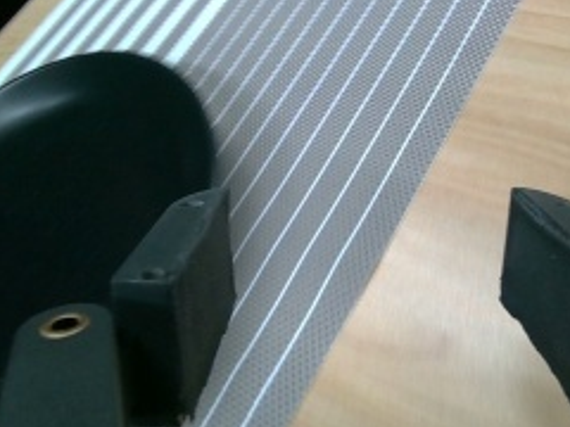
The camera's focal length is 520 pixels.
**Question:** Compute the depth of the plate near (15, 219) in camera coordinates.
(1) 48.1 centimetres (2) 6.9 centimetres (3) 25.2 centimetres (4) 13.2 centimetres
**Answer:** 3

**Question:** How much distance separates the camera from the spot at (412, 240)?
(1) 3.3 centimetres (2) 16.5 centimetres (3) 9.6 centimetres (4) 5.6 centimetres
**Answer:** 2

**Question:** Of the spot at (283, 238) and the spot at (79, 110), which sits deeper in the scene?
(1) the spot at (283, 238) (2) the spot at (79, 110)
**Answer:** 2

